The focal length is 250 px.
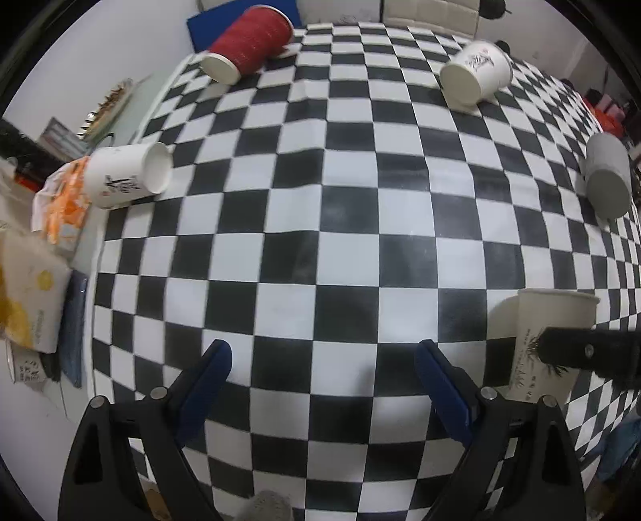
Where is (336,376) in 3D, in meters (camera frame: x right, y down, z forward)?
(0.010, 0.073, 0.158)

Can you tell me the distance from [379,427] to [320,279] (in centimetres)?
11.7

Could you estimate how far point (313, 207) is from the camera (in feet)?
0.61

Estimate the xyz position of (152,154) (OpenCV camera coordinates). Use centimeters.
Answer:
(-16.1, -11.0, 17.7)

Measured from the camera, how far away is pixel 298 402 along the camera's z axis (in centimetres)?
15.7

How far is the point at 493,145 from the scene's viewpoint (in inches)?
7.24

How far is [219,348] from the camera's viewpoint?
0.336 ft

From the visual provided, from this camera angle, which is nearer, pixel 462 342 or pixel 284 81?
pixel 462 342

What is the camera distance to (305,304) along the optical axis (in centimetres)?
17.1

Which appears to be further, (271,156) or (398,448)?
(271,156)

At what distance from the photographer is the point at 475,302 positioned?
158mm

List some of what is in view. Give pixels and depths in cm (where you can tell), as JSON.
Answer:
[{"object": "blue board", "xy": [204, 24]}, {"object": "checkered cloth", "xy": [320, 224], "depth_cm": 18.2}]

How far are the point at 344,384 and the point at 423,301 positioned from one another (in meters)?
0.08

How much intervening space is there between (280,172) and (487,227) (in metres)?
0.18

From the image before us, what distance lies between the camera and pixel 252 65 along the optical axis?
21.9cm

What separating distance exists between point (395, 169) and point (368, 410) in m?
0.19

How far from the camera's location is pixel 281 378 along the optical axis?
0.531 feet
